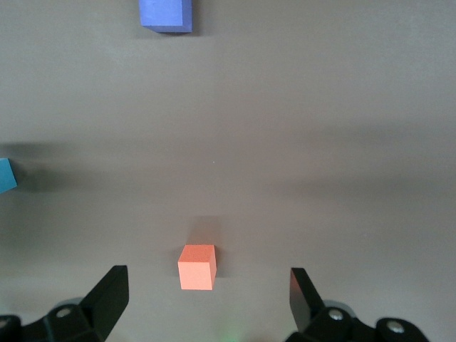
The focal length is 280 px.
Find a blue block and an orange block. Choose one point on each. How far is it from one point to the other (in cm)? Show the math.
Blue block: at (6, 176), depth ≈ 52.4 cm
Orange block: at (196, 266), depth ≈ 51.2 cm
Difference across the image ≈ 40.3 cm
Depth difference = 52.4 - 51.2 = 1.2 cm
Total distance = sqrt(difference across the image^2 + depth difference^2) = sqrt(40.3^2 + 1.2^2) = 40.3 cm
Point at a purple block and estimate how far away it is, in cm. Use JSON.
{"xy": [165, 13], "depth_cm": 37.2}
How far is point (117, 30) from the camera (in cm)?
44.2
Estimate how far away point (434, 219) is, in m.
0.50
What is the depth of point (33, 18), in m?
0.45
